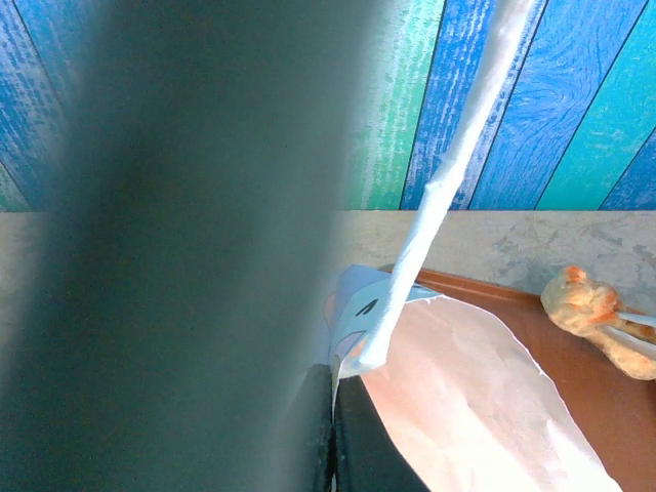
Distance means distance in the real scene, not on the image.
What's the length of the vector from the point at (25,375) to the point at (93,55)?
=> About 11.8 in.
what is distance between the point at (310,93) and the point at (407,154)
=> About 5.4 in.
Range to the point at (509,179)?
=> About 20.2 in.
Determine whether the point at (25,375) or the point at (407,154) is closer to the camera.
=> The point at (25,375).
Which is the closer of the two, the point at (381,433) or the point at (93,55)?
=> The point at (381,433).
